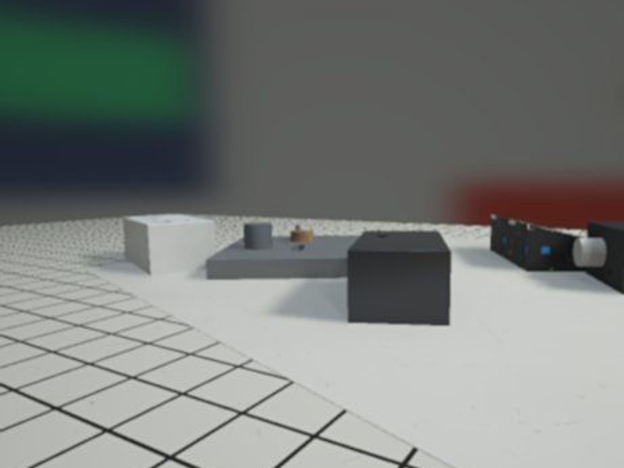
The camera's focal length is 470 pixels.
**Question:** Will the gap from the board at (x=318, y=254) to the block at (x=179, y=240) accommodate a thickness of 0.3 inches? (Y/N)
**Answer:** N

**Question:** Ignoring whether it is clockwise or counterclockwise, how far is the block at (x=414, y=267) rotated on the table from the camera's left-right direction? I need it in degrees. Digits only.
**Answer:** 78

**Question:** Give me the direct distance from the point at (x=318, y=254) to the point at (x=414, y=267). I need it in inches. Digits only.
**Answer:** 5.4

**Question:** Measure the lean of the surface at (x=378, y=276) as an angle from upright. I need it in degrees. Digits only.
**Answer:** 0

